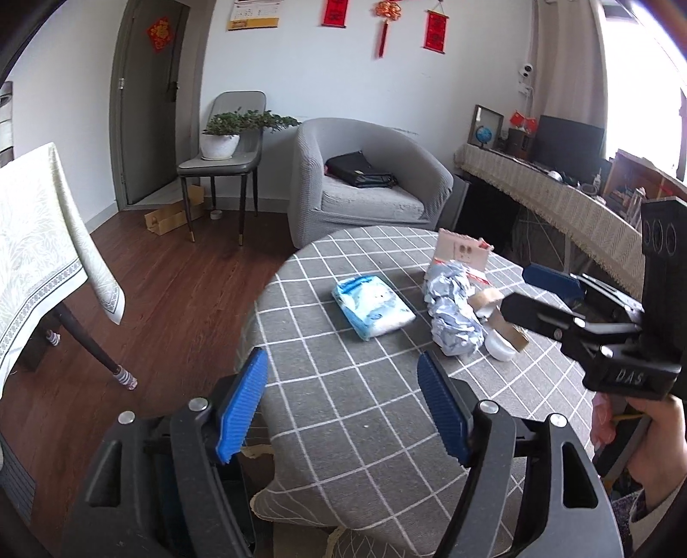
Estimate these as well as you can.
depth reading for the spot at 218,429 ... 6.7 centimetres
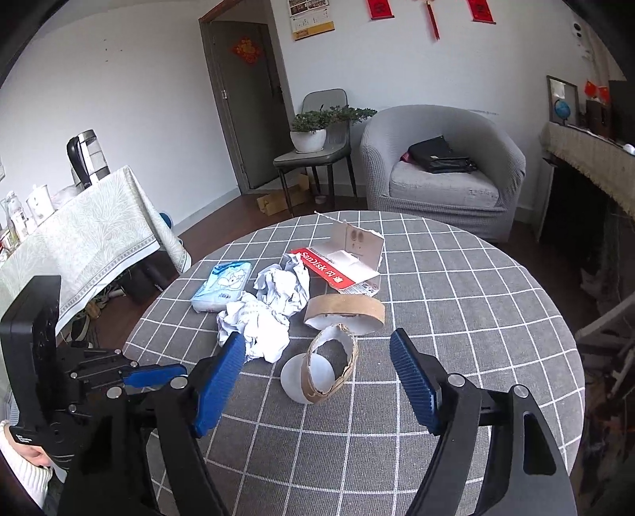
depth reading for the spot at 141,372 ... 15.1 centimetres
